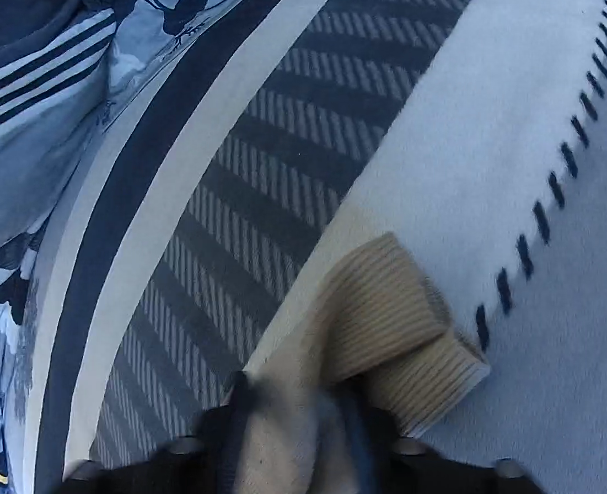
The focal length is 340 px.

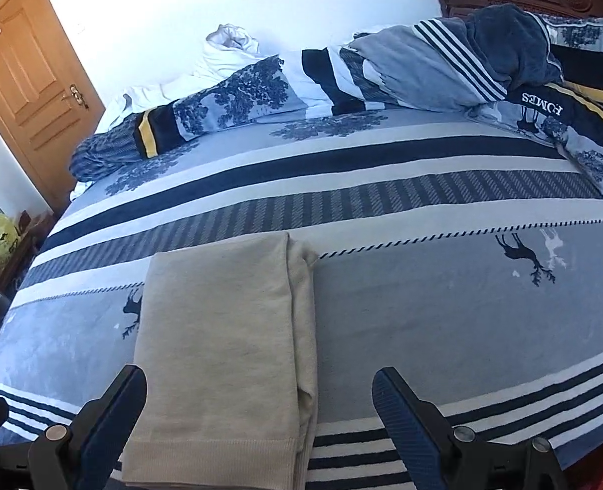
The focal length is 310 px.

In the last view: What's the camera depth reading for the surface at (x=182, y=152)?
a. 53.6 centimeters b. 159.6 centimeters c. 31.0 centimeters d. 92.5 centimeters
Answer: d
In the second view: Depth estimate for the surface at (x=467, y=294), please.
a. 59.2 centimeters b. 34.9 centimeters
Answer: b
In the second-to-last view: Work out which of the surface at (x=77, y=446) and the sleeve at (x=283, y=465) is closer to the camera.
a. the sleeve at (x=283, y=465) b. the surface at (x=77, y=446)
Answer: a
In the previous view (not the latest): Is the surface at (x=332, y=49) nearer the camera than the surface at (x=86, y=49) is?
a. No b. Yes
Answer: b
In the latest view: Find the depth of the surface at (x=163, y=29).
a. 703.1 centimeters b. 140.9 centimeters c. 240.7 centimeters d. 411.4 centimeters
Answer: b
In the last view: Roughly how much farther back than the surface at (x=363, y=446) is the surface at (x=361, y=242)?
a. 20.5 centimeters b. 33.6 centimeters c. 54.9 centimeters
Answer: a
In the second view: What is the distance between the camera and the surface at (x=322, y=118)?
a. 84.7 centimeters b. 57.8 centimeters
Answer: a
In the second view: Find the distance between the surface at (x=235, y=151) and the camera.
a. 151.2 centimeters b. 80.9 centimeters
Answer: b
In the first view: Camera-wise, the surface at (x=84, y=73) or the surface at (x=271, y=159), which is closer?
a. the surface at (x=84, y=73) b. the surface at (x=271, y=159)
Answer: b
